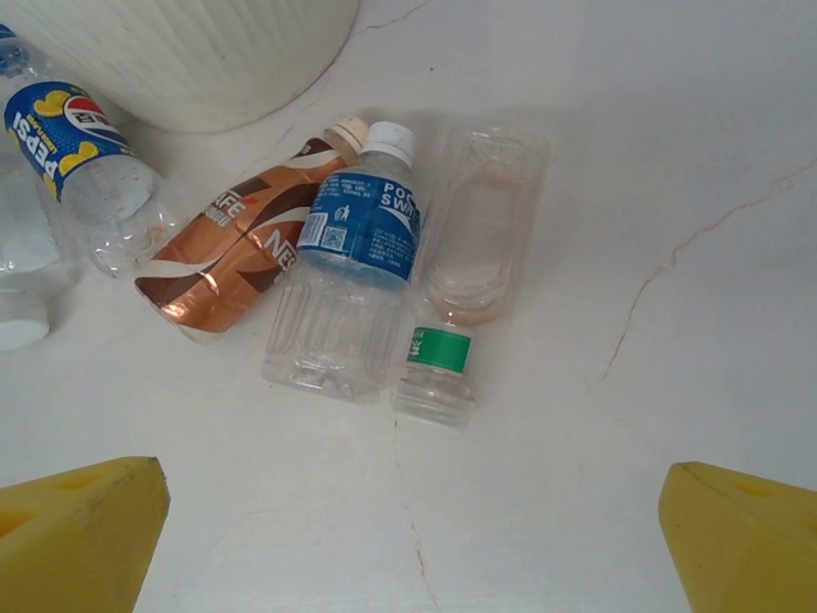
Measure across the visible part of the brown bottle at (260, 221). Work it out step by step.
True size ≈ 16.3 cm
Endpoints: (165, 317), (361, 122)
Size in pixels = √((361 − 165)² + (317 − 122)²) = 276 px
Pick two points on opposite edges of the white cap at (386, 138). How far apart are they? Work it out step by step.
True size ≈ 2.7 cm
Endpoints: (369, 133), (414, 148)
Size in pixels = √((414 − 369)² + (148 − 133)²) = 47 px
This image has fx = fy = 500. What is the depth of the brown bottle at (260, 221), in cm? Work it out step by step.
Distance from the camera = focal length × true size / size in pixels = 500 × 16.3 / 276 = 29.5 cm
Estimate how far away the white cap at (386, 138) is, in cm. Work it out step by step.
Distance from the camera = focal length × true size / size in pixels = 500 × 2.7 / 47 = 28.7 cm
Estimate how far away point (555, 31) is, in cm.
33.6
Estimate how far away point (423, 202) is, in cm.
32.3
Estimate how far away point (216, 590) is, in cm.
28.8
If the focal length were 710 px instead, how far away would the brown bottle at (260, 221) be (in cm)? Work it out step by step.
Distance from the camera = focal length × true size / size in pixels = 710 × 16.3 / 276 = 41.9 cm
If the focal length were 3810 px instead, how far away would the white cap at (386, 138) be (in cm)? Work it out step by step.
Distance from the camera = focal length × true size / size in pixels = 3810 × 2.7 / 47 = 218.9 cm
